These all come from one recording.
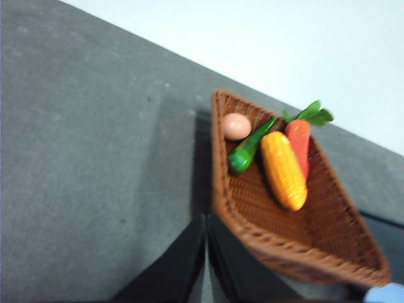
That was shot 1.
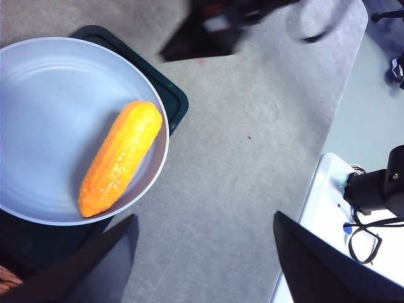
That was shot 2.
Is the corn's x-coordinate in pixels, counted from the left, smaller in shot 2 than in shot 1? yes
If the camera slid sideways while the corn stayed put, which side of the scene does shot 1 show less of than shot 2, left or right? right
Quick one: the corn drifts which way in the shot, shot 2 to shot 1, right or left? right
